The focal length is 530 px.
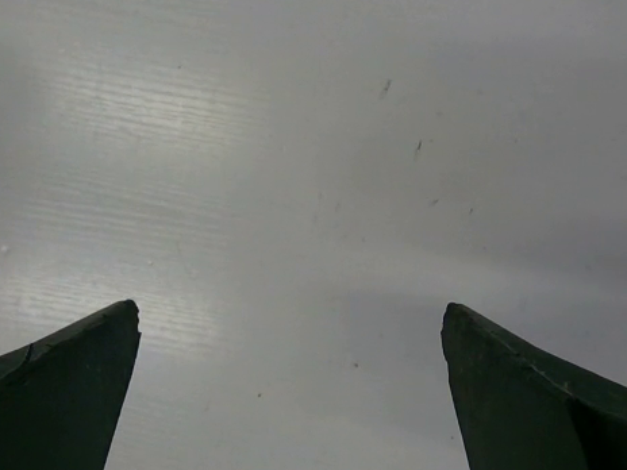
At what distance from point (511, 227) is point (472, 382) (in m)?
0.18

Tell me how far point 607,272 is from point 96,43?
0.30 meters

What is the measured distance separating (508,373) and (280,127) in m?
0.21

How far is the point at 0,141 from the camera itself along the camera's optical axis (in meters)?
0.29

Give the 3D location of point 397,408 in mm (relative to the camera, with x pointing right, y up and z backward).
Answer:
(47, -98, -296)

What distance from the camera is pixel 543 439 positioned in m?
0.08

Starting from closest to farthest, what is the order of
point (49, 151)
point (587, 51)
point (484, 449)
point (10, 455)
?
point (10, 455), point (484, 449), point (587, 51), point (49, 151)

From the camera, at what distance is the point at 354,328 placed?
0.960 ft

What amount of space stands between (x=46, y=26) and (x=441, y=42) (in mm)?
210

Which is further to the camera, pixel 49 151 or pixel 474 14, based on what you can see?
pixel 49 151

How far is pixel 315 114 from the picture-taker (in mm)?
282

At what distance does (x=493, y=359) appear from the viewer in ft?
0.35

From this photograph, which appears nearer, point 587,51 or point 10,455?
point 10,455

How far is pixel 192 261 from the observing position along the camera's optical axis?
29.4cm

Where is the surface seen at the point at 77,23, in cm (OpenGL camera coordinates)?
(-12.7, 11.4, -28.4)

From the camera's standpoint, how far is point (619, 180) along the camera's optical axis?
276 millimetres

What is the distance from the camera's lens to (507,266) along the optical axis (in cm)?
28.4

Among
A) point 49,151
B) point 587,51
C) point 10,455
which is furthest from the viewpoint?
point 49,151

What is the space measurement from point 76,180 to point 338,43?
0.529ft

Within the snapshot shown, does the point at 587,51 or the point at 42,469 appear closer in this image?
the point at 42,469

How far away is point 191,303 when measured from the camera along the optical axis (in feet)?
0.97

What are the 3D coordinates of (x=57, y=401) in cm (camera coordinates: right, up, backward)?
(-5.0, -3.3, -10.2)

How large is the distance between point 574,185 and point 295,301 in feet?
0.53
